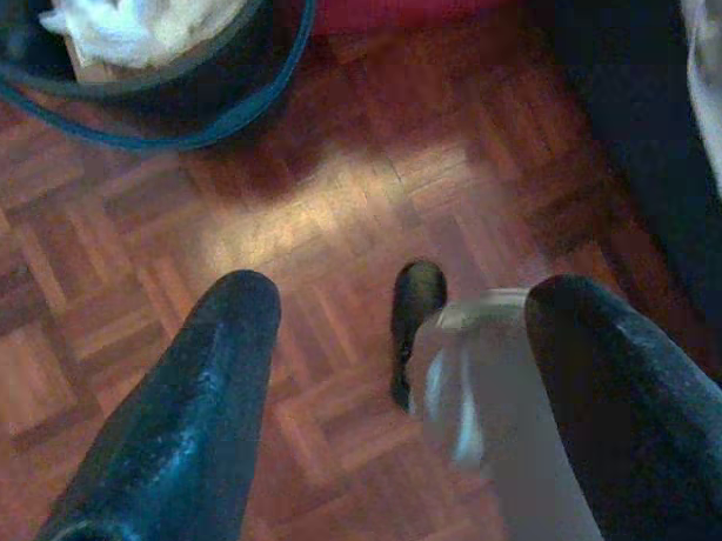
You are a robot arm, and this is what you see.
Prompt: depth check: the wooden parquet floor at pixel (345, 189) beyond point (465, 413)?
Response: yes

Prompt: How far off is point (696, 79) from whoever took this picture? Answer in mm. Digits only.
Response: 414

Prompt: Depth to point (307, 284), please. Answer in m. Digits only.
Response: 0.629

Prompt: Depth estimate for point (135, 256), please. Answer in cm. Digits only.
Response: 63.4

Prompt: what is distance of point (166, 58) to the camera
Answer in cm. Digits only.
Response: 50.5

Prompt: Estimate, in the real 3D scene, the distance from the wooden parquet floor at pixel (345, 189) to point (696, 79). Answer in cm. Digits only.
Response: 39.2

